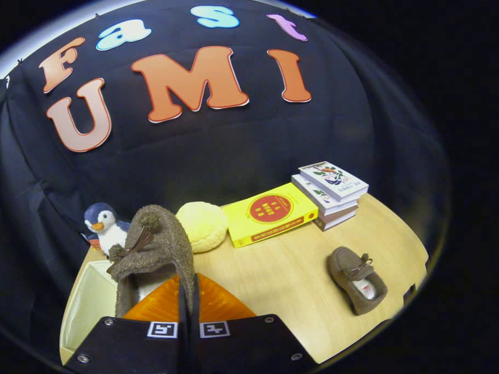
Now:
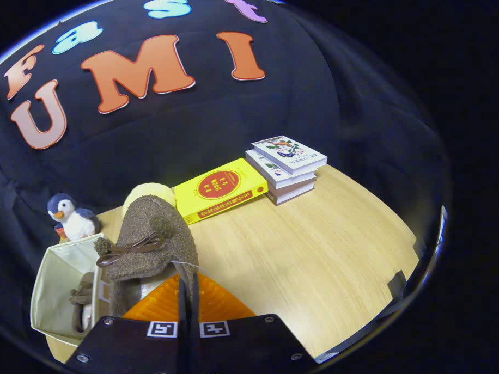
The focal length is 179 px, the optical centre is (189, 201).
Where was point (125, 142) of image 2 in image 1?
[173, 155]
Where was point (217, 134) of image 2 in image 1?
[265, 155]
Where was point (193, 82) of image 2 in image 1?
[247, 100]
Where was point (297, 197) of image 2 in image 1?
[341, 224]
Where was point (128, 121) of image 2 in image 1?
[178, 133]
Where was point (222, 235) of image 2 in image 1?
[272, 258]
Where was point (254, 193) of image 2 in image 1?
[305, 219]
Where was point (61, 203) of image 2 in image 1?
[102, 214]
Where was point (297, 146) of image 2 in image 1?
[341, 173]
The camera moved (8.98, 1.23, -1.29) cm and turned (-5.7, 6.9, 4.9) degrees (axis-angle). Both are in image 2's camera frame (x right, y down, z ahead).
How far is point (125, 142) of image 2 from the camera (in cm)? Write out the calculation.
Same point in image 1: (173, 155)
Lens distortion: too large to triangulate
Depth by eye ≈ 60.4 cm
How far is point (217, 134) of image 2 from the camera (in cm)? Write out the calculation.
Same point in image 1: (265, 155)
Lens distortion: too large to triangulate
Depth by eye ≈ 63.9 cm
